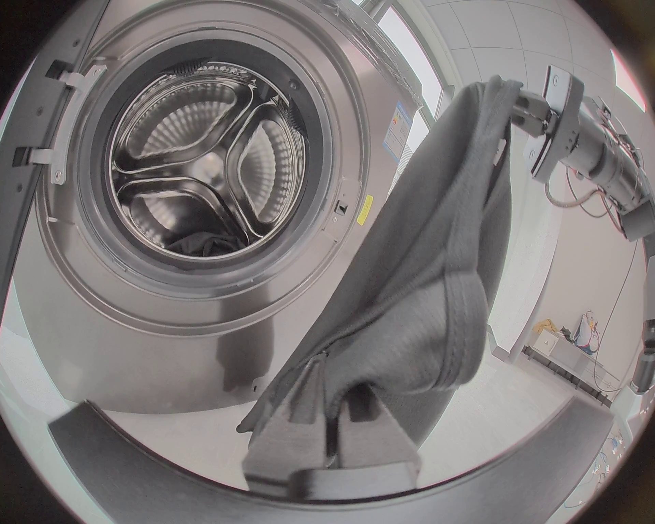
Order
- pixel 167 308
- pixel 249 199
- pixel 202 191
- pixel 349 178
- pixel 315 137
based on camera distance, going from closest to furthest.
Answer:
pixel 167 308, pixel 315 137, pixel 349 178, pixel 202 191, pixel 249 199

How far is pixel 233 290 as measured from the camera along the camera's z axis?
223mm

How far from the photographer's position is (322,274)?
0.303m

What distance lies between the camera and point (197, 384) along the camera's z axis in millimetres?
225

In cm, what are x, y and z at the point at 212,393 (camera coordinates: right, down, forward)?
(-21.8, 25.0, 25.0)

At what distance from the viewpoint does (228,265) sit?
0.819 ft

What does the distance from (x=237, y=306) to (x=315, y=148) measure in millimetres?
256

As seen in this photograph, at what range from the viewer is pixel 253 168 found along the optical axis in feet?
1.408

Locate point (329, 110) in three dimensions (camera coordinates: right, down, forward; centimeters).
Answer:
(0.3, -21.0, 20.0)

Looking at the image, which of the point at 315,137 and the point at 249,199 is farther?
the point at 249,199

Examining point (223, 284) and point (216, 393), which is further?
point (216, 393)

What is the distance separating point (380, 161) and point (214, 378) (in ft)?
1.593

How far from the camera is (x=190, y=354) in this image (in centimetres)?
20.3

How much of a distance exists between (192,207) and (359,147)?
411 millimetres

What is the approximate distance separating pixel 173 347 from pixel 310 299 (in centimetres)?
23.2

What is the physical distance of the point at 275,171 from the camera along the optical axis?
1.563 feet

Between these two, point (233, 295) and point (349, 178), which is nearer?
point (233, 295)

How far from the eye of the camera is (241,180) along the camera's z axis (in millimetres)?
415

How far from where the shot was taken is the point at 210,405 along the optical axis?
0.257m

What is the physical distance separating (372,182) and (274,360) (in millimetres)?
383

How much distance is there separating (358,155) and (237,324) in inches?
12.88

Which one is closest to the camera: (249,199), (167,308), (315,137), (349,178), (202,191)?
(167,308)

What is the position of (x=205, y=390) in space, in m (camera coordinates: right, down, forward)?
(-0.223, 0.237, 0.239)
